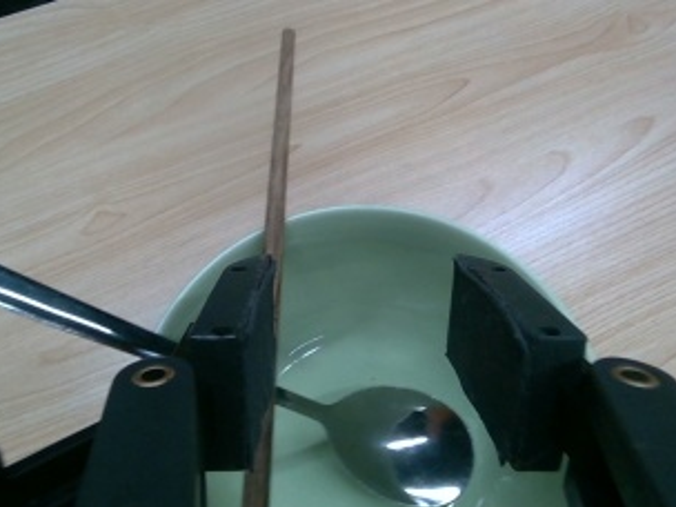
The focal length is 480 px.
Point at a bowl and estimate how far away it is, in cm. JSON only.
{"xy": [365, 254], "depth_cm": 15.4}
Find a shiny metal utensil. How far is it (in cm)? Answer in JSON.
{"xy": [399, 436], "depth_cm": 14.9}
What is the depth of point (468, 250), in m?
0.141
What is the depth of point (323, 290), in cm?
16.3
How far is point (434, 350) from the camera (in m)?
0.176
